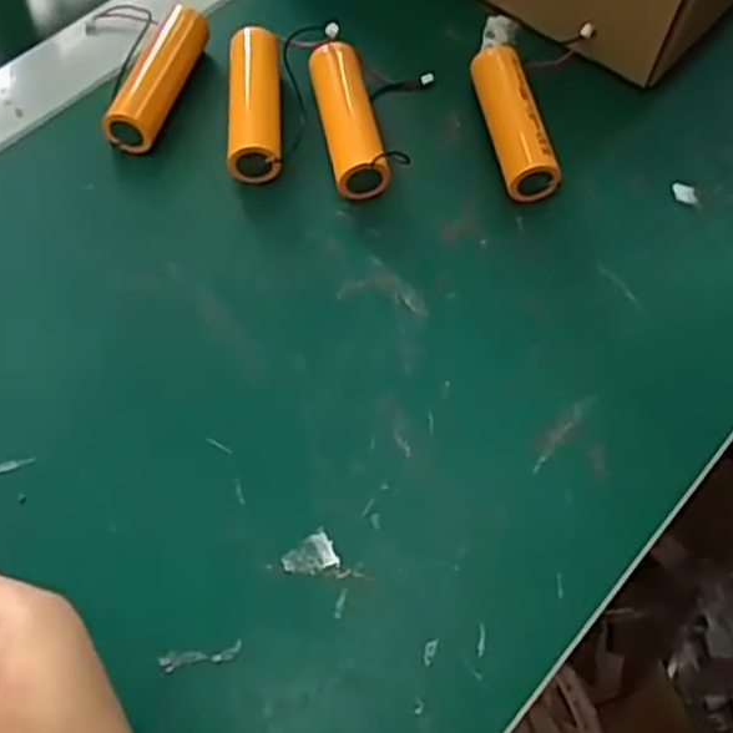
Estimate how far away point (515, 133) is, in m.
0.378
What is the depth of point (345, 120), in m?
0.374
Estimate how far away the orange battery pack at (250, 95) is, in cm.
39.0
